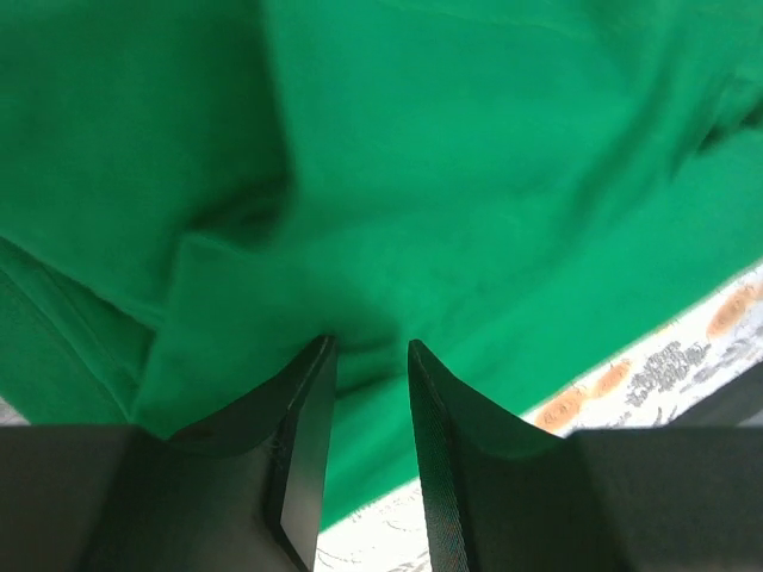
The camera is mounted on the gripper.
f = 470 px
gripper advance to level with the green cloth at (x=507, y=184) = 1.3 in
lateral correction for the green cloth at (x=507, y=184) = Right
